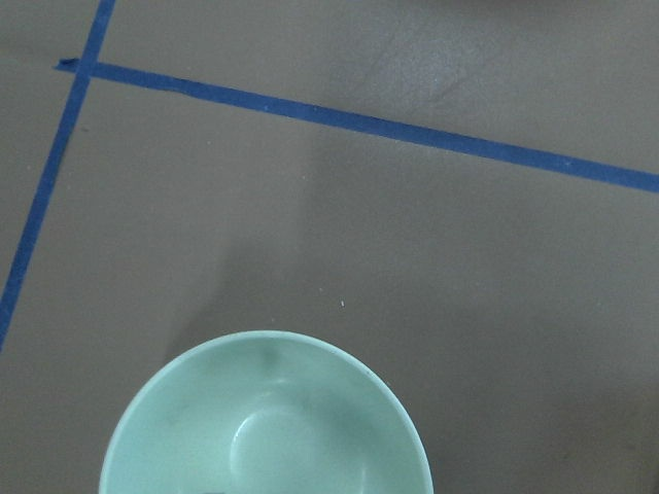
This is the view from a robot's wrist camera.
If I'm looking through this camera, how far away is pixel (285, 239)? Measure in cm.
26.2 cm
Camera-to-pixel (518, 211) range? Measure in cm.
25.7 cm
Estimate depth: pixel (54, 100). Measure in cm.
28.0 cm
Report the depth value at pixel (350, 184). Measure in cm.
26.4 cm
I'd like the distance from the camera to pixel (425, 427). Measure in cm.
24.6 cm
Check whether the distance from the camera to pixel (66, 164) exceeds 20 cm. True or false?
true
